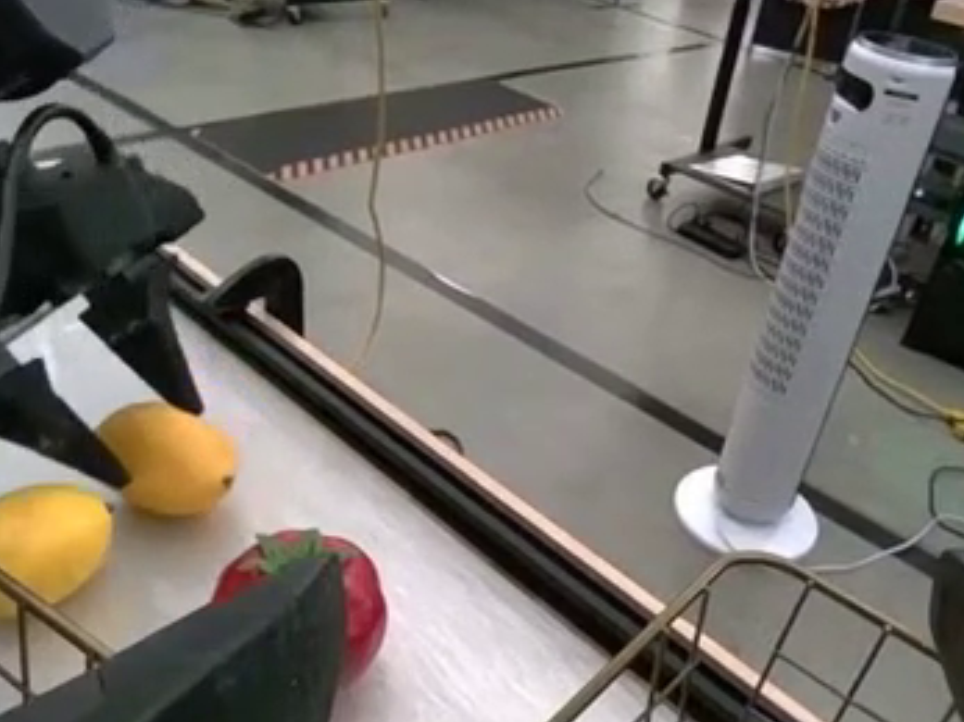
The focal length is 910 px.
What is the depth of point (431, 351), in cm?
221.7
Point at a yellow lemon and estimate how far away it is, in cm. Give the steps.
Position in the image: (170, 448)
Endpoints: (148, 403), (197, 515)
Span in pixels = sqrt((197 - 148)^2 + (515 - 403)^2) = 122 px
True span: about 6.0 cm
Distance from the camera = focal length * true span / span in pixels = 910 * 6.0 / 122 = 44.8 cm
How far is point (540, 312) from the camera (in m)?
2.444
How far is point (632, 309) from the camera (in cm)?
253.5
